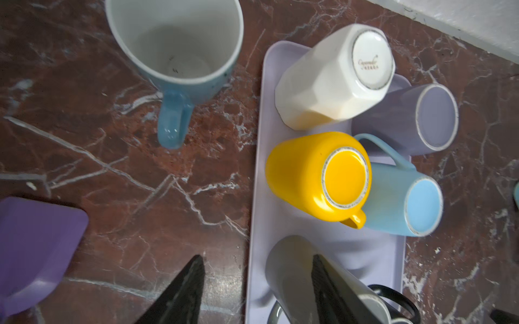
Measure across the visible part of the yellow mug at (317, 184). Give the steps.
Actual size: about 7.3 cm
Edges: (310, 214), (330, 131)
Apparent size = sqrt((330 - 310)^2 + (214 - 131)^2) = 85 px
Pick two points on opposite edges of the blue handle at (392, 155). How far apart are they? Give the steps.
Actual size: about 7.5 cm
Edges: (360, 134), (414, 170)
Apparent size = sqrt((414 - 360)^2 + (170 - 134)^2) = 65 px
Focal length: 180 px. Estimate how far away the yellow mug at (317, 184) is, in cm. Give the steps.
Distance = focal length * actual size / apparent size = 180 * 7.3 / 85 = 15.5 cm
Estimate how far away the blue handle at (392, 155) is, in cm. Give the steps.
Distance = focal length * actual size / apparent size = 180 * 7.5 / 65 = 20.8 cm
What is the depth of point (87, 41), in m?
0.19
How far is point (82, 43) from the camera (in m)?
0.19
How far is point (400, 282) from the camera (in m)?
0.31
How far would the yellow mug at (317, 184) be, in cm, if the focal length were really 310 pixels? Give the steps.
Distance = focal length * actual size / apparent size = 310 * 7.3 / 85 = 26.6 cm
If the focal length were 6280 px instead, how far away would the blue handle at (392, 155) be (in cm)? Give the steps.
Distance = focal length * actual size / apparent size = 6280 * 7.5 / 65 = 724.6 cm
